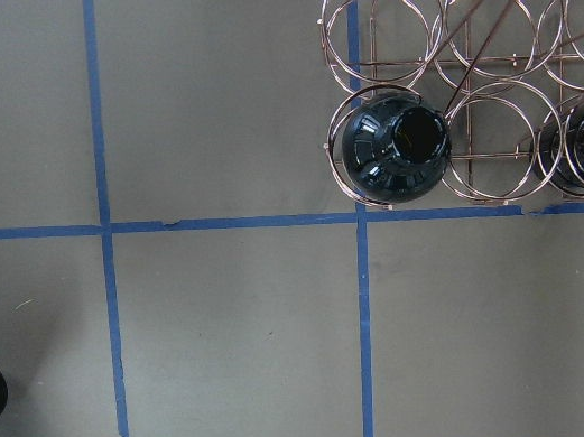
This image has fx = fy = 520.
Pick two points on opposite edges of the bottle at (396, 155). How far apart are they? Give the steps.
True size ≈ 6.8 cm
Endpoints: (389, 93), (402, 201)
Size in the image = sqrt((402 - 389)^2 + (201 - 93)^2) = 109 px
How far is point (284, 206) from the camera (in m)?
0.494
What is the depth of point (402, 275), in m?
0.502
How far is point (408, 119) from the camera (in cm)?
23.6
